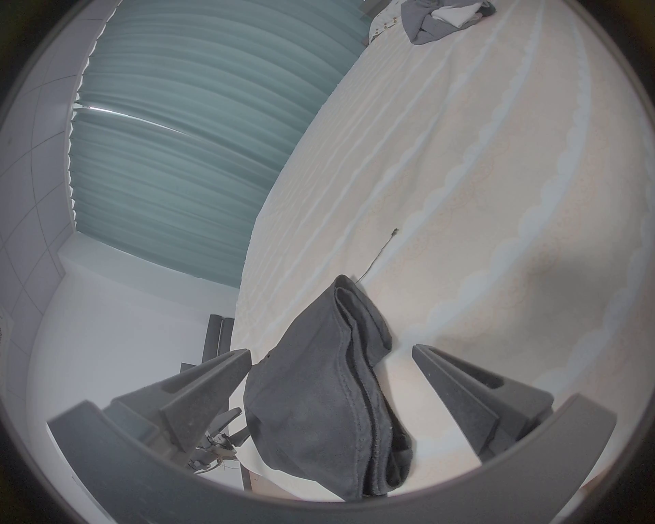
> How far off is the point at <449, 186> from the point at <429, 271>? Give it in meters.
Approx. 0.075 meters
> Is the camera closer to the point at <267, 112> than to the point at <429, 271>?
No
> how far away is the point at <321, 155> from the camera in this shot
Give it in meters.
Approx. 0.449 meters
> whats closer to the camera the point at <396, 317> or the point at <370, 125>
The point at <396, 317>
